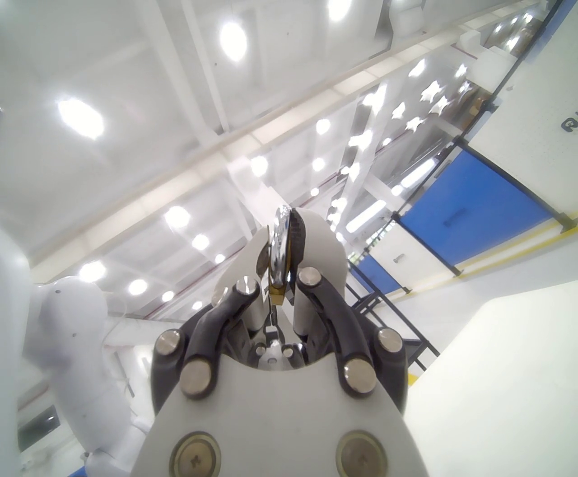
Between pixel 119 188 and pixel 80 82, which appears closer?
pixel 80 82

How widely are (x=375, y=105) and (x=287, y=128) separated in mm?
2110

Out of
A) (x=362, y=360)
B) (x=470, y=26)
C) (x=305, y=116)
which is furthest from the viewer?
(x=470, y=26)

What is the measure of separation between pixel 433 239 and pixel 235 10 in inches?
149.04

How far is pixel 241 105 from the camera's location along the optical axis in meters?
3.217

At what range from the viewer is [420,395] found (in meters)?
0.433

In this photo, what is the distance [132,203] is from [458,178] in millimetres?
3995

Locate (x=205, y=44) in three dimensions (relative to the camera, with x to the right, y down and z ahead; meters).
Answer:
(-0.905, -2.192, 2.451)

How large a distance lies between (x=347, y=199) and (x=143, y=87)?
15.276 ft

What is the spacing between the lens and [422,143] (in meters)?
5.680

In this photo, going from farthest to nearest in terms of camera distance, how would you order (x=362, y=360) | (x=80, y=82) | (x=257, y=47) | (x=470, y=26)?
(x=470, y=26) > (x=257, y=47) > (x=80, y=82) > (x=362, y=360)

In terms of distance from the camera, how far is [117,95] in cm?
231.7

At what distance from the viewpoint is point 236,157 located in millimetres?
3135

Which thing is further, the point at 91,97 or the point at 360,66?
the point at 360,66

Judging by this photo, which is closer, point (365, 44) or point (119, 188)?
point (119, 188)

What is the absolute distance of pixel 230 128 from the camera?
339.1 centimetres

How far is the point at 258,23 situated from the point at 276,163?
2.026 meters

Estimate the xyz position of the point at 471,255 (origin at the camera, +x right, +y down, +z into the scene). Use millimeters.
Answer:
(2335, 304, 2558)

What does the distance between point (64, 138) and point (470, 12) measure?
771.3cm

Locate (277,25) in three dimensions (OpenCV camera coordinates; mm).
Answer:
(-64, -2685, 2694)

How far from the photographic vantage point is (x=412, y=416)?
39.7 centimetres

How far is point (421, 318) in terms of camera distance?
8.864ft

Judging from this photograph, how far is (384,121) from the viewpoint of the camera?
14.324 feet
